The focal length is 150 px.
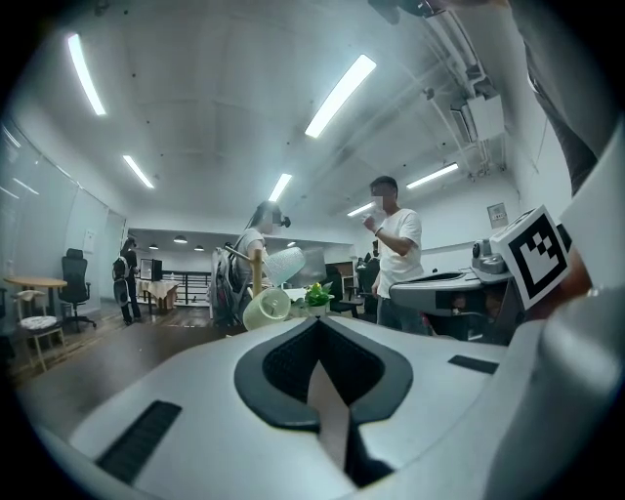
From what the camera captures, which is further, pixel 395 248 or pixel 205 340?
pixel 395 248

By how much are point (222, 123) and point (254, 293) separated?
3.32 m

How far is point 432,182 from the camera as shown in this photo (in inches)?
132.12

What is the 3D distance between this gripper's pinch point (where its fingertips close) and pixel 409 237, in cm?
94.2

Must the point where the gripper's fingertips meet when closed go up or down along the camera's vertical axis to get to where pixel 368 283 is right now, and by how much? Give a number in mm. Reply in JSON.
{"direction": "down", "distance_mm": 482}

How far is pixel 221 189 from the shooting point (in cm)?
379.8

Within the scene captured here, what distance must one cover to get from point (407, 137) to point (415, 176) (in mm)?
1453

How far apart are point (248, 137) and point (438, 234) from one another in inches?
214.38

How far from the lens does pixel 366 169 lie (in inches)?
131.09

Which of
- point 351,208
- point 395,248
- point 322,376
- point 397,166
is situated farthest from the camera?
point 351,208

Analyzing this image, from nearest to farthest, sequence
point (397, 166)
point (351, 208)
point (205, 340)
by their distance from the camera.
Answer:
point (205, 340)
point (397, 166)
point (351, 208)

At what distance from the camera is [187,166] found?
9.081 ft

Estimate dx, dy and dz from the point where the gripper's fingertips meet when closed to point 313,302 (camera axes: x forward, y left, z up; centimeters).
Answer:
(65.6, 0.7, -24.9)

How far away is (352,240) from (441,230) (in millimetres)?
3467

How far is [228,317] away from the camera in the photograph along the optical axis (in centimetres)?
72.4

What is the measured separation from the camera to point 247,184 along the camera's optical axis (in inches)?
151.93

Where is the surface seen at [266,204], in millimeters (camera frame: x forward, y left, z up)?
(995, 338, 297)

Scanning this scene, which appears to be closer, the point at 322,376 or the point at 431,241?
the point at 322,376

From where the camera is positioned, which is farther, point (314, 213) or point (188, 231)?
point (314, 213)

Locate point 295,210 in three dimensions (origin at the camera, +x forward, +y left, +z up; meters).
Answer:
(5.119, 0.655, 1.282)

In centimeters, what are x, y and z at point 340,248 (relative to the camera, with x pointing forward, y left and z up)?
(631.3, -114.7, -8.9)

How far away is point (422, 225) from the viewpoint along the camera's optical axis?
398.3 cm

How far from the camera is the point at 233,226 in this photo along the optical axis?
4056 millimetres

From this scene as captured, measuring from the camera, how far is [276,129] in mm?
2320

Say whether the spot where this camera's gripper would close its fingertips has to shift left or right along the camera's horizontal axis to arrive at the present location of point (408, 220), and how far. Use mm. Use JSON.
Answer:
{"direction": "right", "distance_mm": 636}

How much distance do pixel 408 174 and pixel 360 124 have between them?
2.04m

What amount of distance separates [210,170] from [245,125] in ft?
5.66
